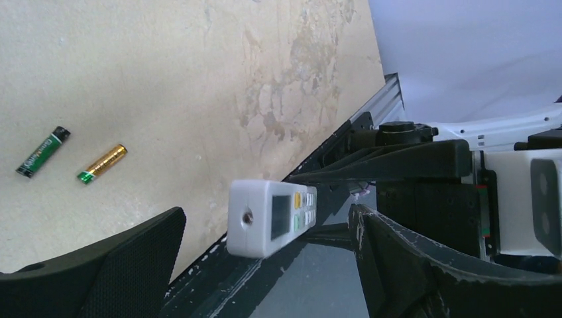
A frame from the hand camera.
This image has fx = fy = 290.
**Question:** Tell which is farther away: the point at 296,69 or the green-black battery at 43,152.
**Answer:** the point at 296,69

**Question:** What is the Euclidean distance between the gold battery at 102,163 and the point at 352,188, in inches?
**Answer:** They're about 16.6 in apart.

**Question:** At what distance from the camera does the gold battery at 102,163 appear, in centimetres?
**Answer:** It's about 23.9 cm away.

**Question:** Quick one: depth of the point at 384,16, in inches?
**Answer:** 25.7 in or so.

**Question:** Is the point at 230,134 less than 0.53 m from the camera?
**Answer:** Yep

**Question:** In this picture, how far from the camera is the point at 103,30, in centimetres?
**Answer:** It's about 24.5 cm away.

